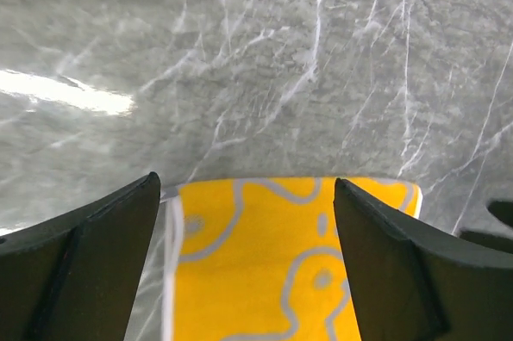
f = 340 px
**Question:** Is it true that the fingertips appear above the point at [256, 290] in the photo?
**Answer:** Yes.

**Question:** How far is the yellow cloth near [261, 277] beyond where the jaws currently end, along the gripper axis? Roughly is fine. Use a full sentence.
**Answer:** Projected onto the approach axis, the distance from the fingertips to the yellow cloth comes to 15 millimetres.

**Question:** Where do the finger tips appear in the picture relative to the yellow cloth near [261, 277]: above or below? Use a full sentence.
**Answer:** The finger tips appear above the yellow cloth near [261, 277] in the picture.

